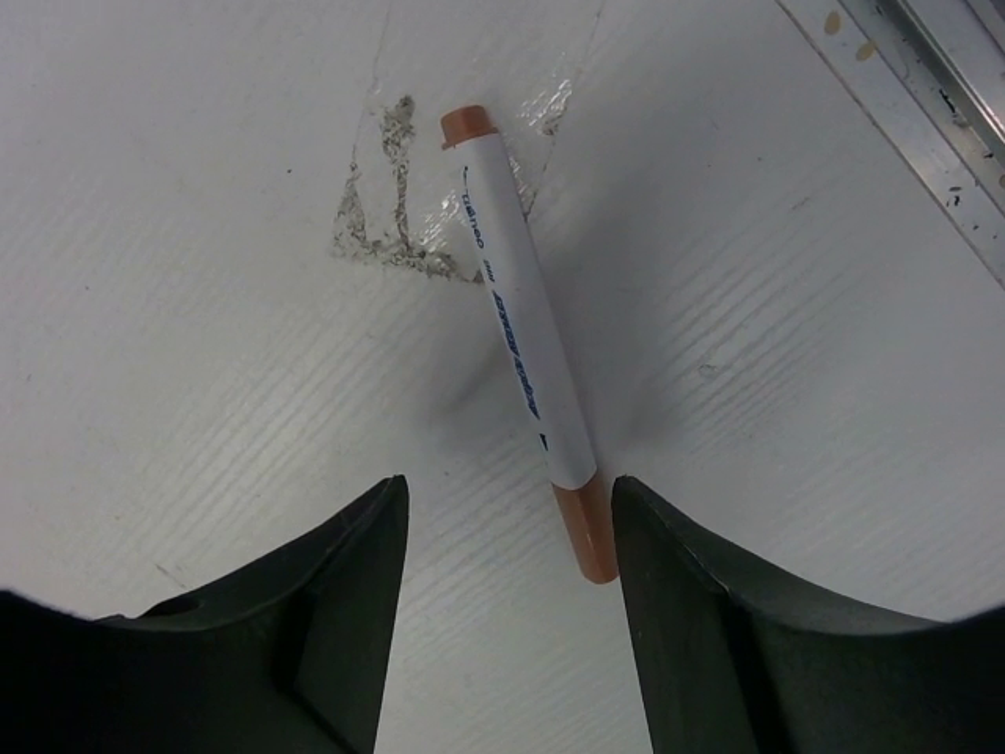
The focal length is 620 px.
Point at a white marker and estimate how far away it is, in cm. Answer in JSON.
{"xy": [490, 200], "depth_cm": 14.0}
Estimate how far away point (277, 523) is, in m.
0.18
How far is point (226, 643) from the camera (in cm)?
5.5
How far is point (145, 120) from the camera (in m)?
0.15
